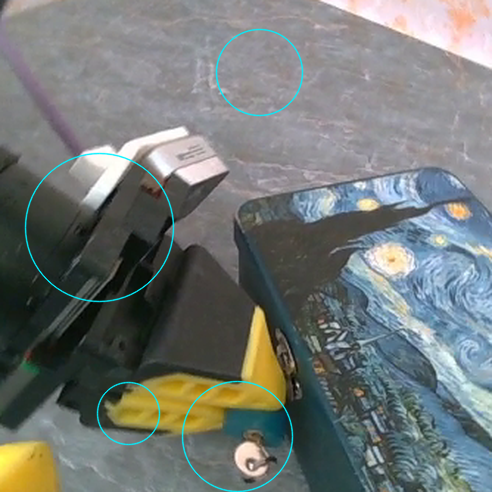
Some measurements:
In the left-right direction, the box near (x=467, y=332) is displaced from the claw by 7.3 centimetres right.
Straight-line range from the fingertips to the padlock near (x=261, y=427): 14.4 centimetres.
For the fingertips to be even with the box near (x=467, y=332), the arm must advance 13.6 centimetres.
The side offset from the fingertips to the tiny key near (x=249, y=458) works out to 1.7 centimetres left.
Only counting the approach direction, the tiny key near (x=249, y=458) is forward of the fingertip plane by 9.2 centimetres.
